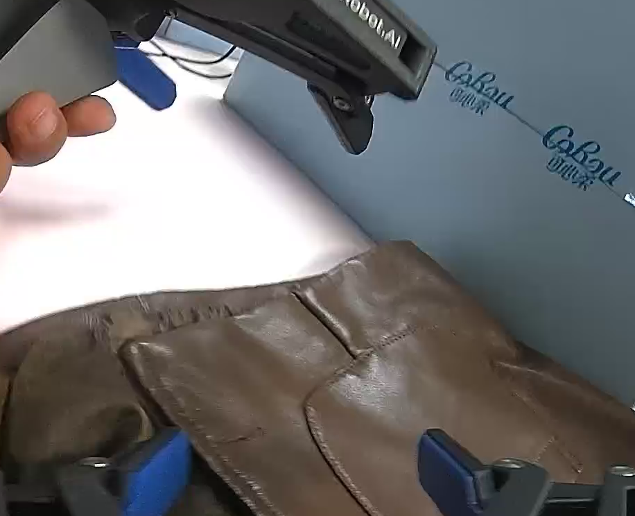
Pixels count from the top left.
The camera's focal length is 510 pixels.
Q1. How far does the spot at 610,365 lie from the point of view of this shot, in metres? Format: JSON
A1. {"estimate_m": 0.255}

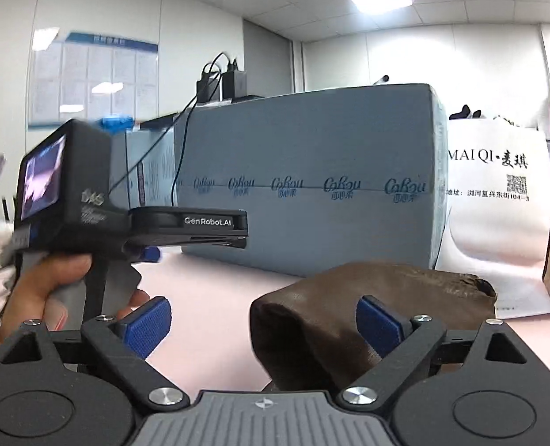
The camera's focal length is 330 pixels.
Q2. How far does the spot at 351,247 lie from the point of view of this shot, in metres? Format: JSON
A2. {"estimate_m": 0.474}

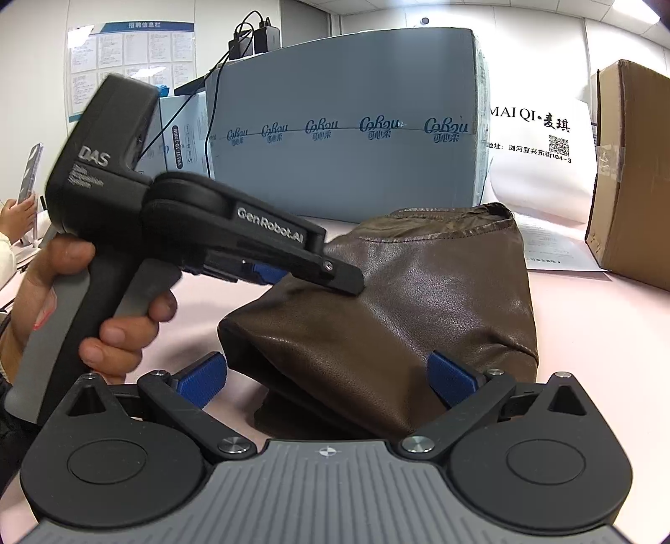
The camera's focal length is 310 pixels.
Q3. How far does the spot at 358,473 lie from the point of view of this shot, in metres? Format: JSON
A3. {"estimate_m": 0.050}

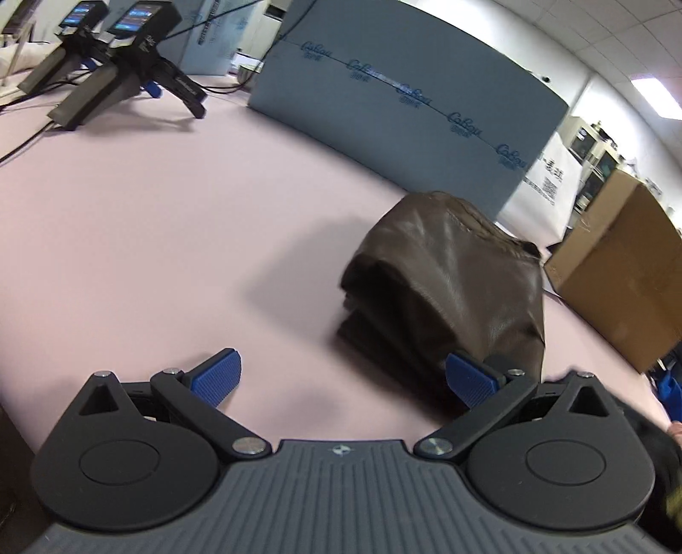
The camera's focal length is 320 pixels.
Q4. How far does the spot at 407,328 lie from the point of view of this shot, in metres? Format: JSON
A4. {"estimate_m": 0.167}

